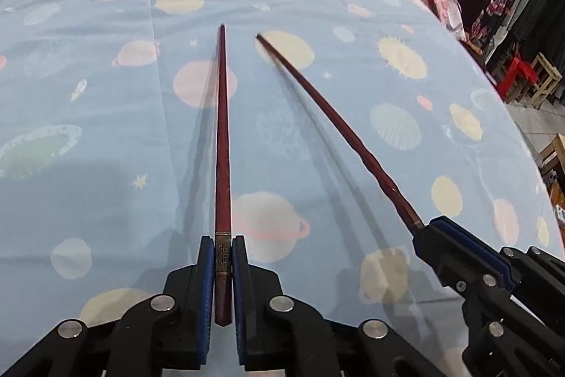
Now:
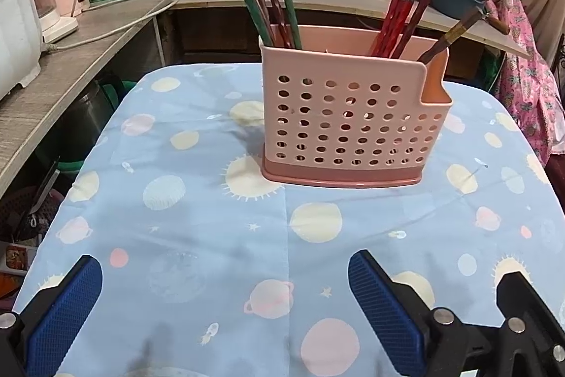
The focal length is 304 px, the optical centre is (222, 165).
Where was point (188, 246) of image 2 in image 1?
[60, 37]
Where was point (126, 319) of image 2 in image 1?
[1, 103]
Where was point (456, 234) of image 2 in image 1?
[326, 14]
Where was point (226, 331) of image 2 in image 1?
[95, 85]
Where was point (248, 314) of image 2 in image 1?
[116, 66]
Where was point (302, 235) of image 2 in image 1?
[165, 10]
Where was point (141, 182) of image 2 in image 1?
[21, 15]
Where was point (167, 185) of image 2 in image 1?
[44, 9]
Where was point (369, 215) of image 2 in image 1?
out of view
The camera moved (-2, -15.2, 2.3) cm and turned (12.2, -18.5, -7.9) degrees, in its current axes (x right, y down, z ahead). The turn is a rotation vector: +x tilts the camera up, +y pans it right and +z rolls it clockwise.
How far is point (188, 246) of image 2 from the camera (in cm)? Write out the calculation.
In image 1: (60, 37)
Lens distortion: too large to triangulate
Estimated depth: about 27.0 cm
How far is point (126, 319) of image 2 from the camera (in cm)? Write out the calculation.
In image 1: (1, 103)
Lens distortion: too large to triangulate
Estimated depth: about 22.4 cm
